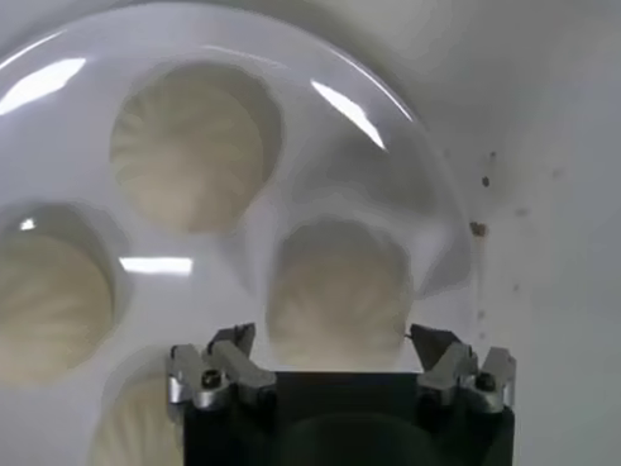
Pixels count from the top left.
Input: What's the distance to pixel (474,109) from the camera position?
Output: 0.248 m
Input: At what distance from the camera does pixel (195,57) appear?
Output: 0.217 m
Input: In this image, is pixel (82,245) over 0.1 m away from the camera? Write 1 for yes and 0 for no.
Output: 1
